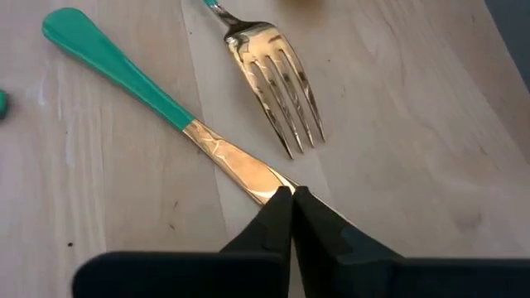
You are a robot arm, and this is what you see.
Measured from the fingertips in the gripper frame, the teal-green handle at (x=70, y=30) lies 11.5 cm left, 6.7 cm up and 5.8 cm forward.
In the photo, the fork at (x=258, y=45) is found to the left of the gripper.
Depth-wise, along the approach, the fork at (x=258, y=45) lies in front of the fingers by 5.2 cm.
In my own camera frame, to point at the fork at (x=258, y=45) I have to go up.
